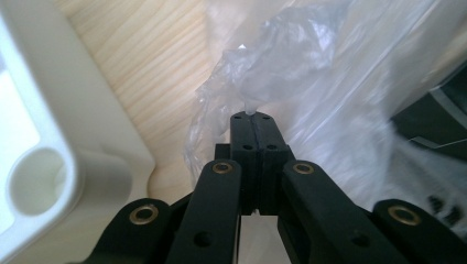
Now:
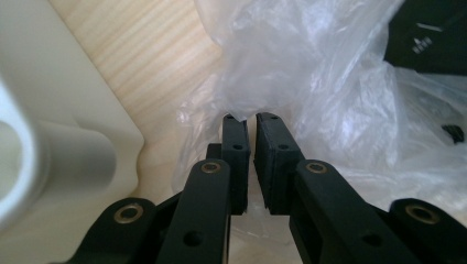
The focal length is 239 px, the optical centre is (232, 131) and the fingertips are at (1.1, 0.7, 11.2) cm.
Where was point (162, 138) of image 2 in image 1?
[171, 162]
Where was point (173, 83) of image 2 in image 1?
[183, 113]
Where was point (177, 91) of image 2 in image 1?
[187, 121]
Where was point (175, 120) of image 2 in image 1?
[184, 145]
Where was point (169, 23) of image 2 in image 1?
[182, 60]
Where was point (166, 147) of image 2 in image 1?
[175, 171]
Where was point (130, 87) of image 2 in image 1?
[145, 116]
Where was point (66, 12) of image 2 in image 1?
[95, 50]
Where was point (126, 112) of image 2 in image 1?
[140, 138]
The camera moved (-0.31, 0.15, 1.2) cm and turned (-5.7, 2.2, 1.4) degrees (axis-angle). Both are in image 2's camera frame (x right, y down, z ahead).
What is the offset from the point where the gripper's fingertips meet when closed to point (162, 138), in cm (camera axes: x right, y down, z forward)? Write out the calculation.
Same point in image 1: (171, 162)
Lens distortion: small
Without the rotation = (171, 162) rotated by (5.7, -2.2, -1.4) degrees = (162, 140)
Parallax in y = 140 - 138 = 2 px, too small to triangulate
Estimated depth: about 12.2 cm
Right of the camera = (x - centre x) * depth / focal length = (162 - 232) * 12.2 / 239 = -3.6 cm
Down from the camera = (y - centre y) * depth / focal length = (138 - 131) * 12.2 / 239 = 0.4 cm
Offset = (right, down, depth) - fingertips = (-3.6, 0.4, 12.2) - (1.1, 0.7, 11.2) = (-4.7, -0.3, 1.0) cm
Would the fingertips close on that exact spot? maybe
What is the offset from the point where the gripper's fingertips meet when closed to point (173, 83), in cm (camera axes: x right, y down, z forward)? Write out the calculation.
Same point in image 1: (183, 113)
Lens distortion: small
Without the rotation = (183, 113) rotated by (5.7, -2.2, -1.4) degrees = (172, 90)
Parallax in y = 90 - 83 = 7 px, too small to triangulate
Estimated depth: about 12.6 cm
Right of the camera = (x - centre x) * depth / focal length = (173 - 232) * 12.6 / 239 = -3.1 cm
Down from the camera = (y - centre y) * depth / focal length = (83 - 131) * 12.6 / 239 = -2.5 cm
Offset = (right, down, depth) - fingertips = (-3.1, -2.5, 12.6) - (1.1, 0.7, 11.2) = (-4.2, -3.2, 1.4) cm
Would the fingertips close on that exact spot? no
